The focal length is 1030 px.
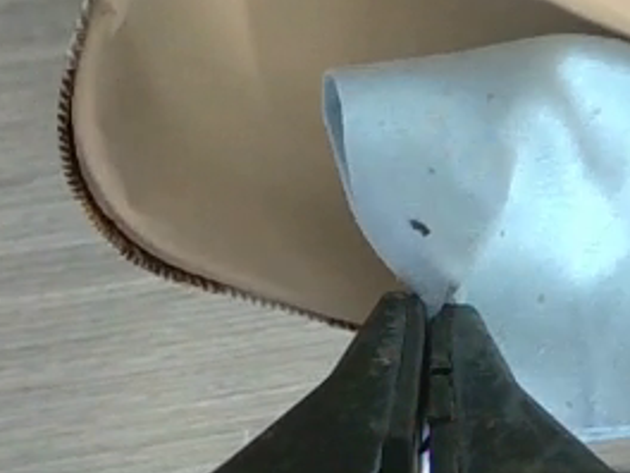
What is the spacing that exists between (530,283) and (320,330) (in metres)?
0.060

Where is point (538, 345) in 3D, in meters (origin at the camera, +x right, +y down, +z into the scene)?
(0.034, 0.016, 0.154)

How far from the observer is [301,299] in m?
0.153

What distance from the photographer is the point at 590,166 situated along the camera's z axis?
146 mm

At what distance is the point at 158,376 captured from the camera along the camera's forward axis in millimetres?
206

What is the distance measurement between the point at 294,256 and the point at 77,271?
0.168ft

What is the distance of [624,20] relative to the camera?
0.136 metres

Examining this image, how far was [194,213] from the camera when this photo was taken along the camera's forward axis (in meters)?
0.148

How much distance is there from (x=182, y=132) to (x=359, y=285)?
0.035m

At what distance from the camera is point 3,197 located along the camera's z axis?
7.04 inches

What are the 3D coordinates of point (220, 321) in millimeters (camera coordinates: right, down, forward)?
(-17, 16, 198)

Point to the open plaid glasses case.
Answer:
[192,84]

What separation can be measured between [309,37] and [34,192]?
5.6 cm

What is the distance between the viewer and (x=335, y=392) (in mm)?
103

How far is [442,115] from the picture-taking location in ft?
0.463
